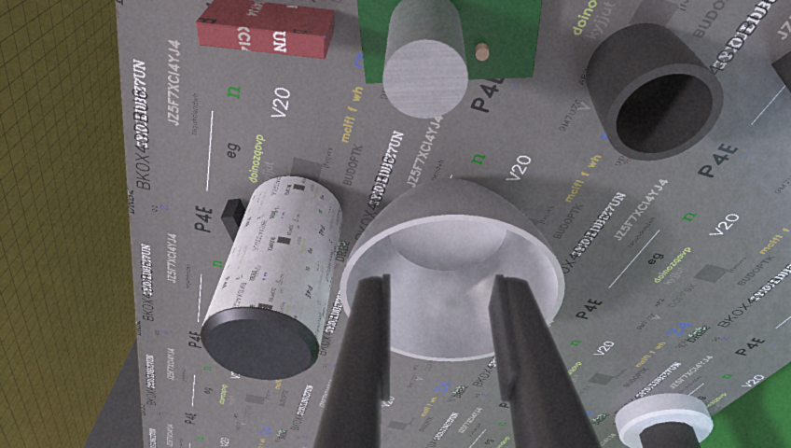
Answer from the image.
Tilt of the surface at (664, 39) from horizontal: 88°
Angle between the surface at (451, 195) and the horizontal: 72°
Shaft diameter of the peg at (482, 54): 0.7 centimetres
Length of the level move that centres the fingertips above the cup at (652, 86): 12.7 centimetres
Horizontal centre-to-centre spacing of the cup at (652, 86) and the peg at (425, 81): 12.2 centimetres
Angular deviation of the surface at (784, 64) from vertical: 0°
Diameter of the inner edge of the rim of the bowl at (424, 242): 13.2 centimetres
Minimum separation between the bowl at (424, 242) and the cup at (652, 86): 6.1 centimetres
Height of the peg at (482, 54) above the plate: 0.6 centimetres
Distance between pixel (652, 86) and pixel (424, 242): 17.8 centimetres
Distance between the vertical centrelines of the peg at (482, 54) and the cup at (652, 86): 9.0 centimetres
